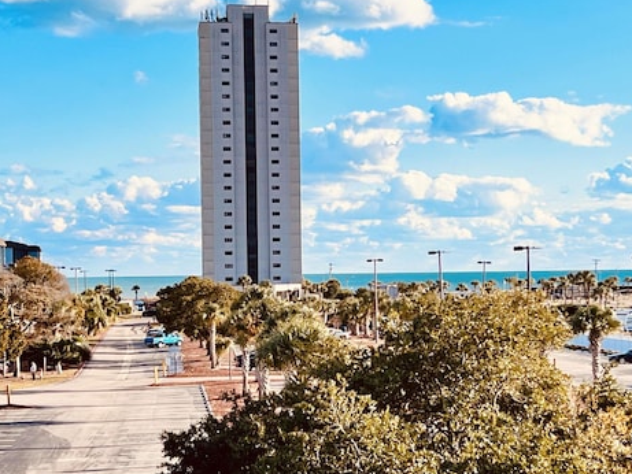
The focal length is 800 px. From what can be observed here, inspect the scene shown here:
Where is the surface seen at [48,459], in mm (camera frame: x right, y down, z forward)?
(-11874, 9918, 35799)

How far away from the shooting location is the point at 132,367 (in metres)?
75.3

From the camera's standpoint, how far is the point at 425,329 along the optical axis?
16.3m

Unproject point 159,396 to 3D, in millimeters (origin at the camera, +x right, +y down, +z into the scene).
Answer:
(-10838, 11109, 55774)

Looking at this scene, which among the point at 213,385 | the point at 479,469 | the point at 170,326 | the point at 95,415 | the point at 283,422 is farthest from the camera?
the point at 170,326

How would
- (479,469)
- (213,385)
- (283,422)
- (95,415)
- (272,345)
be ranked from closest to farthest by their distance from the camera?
(479,469), (283,422), (272,345), (95,415), (213,385)

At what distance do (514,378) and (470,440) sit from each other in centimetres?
324

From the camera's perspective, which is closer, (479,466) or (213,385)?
(479,466)

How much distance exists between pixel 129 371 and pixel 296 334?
1629 inches

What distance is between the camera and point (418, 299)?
61.4 feet

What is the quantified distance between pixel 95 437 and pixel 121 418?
5.98 metres

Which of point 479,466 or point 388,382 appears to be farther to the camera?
point 388,382

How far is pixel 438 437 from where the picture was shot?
13.5m

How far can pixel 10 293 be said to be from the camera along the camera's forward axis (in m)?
67.2

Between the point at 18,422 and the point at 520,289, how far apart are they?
35.9 m

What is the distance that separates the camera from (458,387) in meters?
15.4

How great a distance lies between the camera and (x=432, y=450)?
13854 millimetres

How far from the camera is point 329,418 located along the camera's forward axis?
41.2ft

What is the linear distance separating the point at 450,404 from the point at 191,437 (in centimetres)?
562

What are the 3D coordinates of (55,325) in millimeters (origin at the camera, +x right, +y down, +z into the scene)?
(-24183, 8260, 75331)

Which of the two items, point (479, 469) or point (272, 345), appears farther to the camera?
point (272, 345)

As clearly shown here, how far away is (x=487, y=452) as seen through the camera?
11.5 metres

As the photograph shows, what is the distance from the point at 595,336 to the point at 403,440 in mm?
35784
